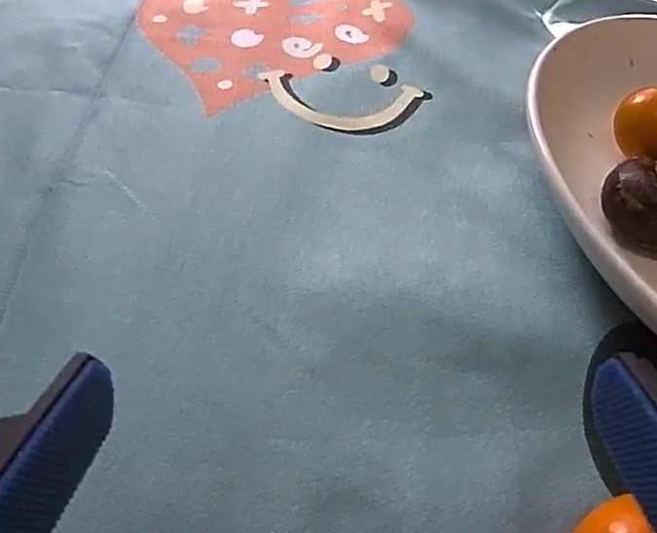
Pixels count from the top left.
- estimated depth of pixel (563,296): 8 inches
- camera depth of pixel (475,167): 10 inches
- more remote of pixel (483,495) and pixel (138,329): Pixel (138,329)
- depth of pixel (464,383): 7 inches
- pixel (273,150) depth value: 10 inches
